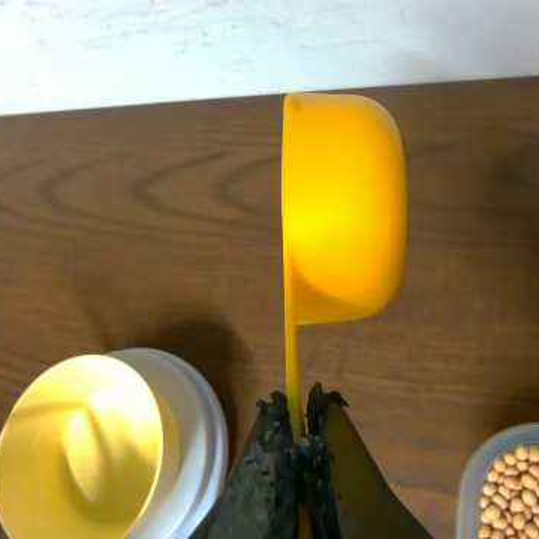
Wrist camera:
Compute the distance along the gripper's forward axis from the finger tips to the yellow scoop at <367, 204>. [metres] 0.030 m or so.
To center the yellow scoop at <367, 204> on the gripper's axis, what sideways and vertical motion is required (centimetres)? It's 1.7 cm to the right and 4.0 cm up in the gripper's frame.
